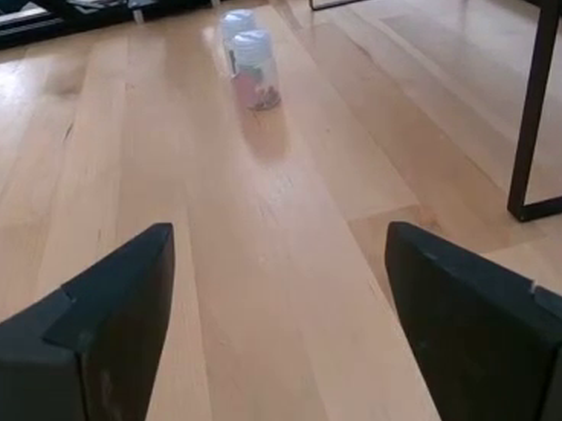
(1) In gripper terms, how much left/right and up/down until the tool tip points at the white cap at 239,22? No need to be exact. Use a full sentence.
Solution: Relative to where the gripper currently aims, the white cap at 239,22 lies 14 mm left and 17 mm up.
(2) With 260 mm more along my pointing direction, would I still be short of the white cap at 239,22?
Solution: yep
